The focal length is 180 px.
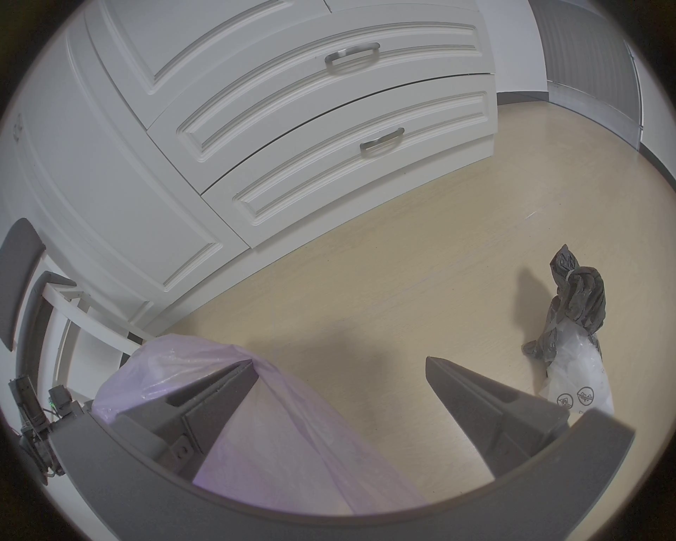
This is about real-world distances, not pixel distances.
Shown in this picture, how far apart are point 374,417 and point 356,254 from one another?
0.310m

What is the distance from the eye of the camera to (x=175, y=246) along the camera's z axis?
371 millimetres

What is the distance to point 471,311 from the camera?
24.0 cm

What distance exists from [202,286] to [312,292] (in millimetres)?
387

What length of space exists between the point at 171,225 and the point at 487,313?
0.657 meters

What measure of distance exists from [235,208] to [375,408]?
0.462 m

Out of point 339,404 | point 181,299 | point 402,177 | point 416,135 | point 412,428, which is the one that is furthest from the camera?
point 181,299

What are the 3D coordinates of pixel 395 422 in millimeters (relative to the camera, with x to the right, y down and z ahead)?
(78, 205, 197)

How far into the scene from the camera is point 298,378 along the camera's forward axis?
292 mm

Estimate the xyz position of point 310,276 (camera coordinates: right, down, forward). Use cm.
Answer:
(-6.6, 1.3, 42.5)

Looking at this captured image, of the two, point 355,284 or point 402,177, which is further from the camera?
point 402,177

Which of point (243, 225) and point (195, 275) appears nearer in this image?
point (243, 225)

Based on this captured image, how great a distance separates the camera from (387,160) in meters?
0.376

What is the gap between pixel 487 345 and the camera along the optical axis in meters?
0.203

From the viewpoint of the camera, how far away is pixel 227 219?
1.232ft

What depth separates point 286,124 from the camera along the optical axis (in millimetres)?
277

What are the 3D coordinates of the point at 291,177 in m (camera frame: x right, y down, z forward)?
(-0.099, -0.198, 0.354)

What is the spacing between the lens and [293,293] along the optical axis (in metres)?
0.416

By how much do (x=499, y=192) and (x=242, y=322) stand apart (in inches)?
28.77

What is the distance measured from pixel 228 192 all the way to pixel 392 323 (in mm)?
412

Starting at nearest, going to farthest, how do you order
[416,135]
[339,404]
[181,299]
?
[339,404]
[416,135]
[181,299]

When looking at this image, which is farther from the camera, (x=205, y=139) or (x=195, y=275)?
(x=195, y=275)

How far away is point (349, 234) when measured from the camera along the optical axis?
17.90 inches
